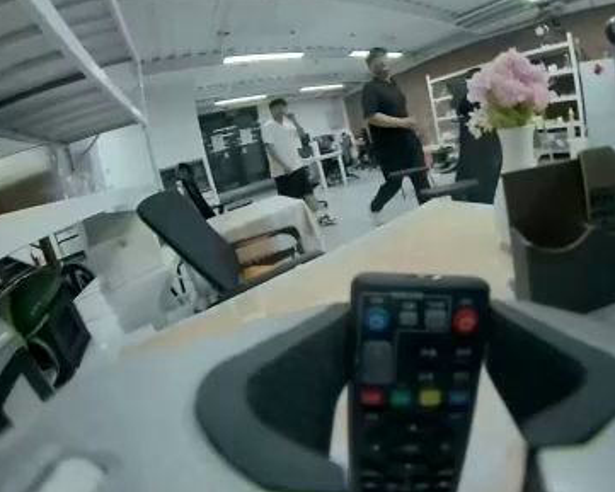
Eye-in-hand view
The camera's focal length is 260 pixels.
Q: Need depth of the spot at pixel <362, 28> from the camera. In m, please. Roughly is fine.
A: 3.3
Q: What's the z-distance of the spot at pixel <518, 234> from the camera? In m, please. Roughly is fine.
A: 0.2
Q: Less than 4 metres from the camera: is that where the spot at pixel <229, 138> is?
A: No.
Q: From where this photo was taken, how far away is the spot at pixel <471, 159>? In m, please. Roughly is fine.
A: 1.1
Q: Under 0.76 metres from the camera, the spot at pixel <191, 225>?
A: No.
